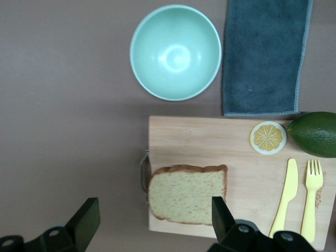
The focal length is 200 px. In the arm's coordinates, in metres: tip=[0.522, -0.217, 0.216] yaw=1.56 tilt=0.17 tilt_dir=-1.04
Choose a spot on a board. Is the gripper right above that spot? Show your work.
Board: at (210, 142)
Where the gripper would land: (179, 136)
Offset right in the picture ≈ 0.055 m
Offset up in the picture ≈ -0.009 m
Picture right, in the arm's axes = (cos(yaw), sin(yaw)) = (cos(1.56), sin(1.56)) = (0.011, 1.000)
Picture up, in the arm's axes = (-sin(yaw), cos(yaw)) = (-1.000, 0.011)
Move = offset right * picture right + offset up * picture up = 0.055 * (0.011, 1.000) + (-0.009) * (-1.000, 0.011) = (0.010, 0.055) m
Goal = tip + move = (0.522, -0.217) + (0.010, 0.055) = (0.532, -0.162) m
Length of the move = sqrt(0.010^2 + 0.055^2) = 0.056 m
Lined up (within 0.02 m)? 0.056 >= 0.02, so no
